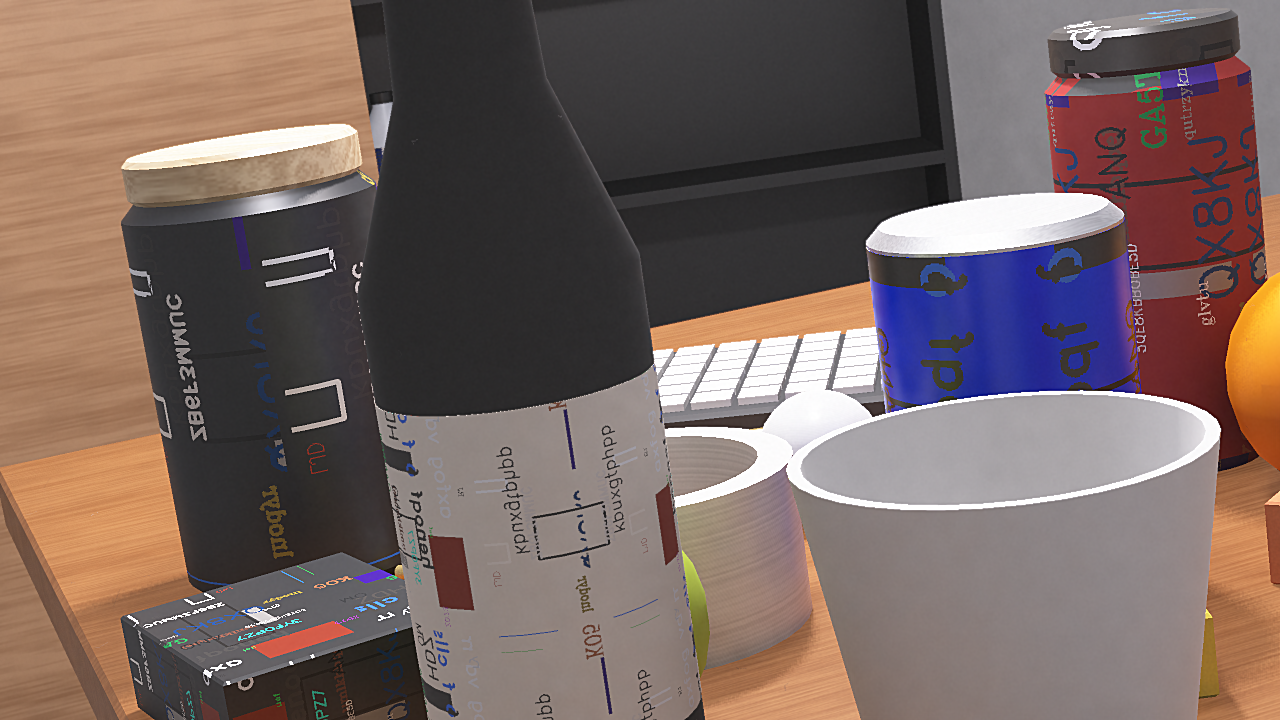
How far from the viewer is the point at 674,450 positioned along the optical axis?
0.664 meters

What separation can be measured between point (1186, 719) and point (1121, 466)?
0.064 m

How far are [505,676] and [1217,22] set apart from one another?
0.372 metres

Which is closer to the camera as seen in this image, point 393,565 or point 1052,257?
point 1052,257

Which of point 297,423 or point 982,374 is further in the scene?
point 297,423

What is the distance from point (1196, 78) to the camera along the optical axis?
0.681 metres

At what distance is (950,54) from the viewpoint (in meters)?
4.633

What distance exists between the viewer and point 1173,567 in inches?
16.70

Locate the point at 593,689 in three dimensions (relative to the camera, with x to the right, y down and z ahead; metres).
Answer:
(-0.010, 0.068, 0.434)

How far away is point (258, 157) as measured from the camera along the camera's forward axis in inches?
26.73

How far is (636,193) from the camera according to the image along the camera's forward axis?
2569 millimetres

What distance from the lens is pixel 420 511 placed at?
434mm

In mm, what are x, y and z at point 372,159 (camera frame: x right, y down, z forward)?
(-229, -172, 1815)

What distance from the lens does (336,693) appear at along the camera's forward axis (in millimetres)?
565

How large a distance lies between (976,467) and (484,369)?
135 millimetres

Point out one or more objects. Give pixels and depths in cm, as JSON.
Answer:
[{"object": "box", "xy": [281, 648], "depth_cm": 57.0}]

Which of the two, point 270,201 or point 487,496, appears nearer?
point 487,496

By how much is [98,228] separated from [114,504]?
2.940 feet
